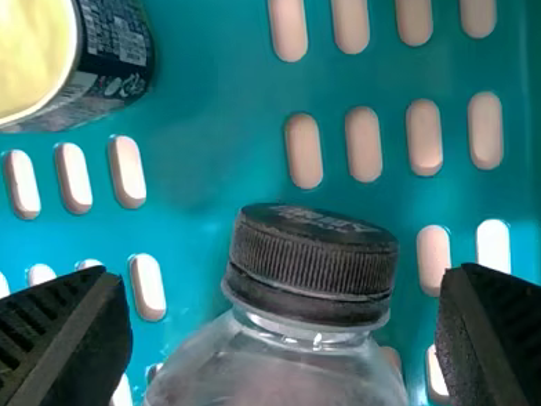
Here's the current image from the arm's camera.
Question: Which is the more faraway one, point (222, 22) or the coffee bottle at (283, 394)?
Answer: point (222, 22)

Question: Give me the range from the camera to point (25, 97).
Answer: 4.7 inches

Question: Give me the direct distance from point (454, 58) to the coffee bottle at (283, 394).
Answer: 4.1 inches

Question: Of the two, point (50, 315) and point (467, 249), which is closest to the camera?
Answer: point (50, 315)

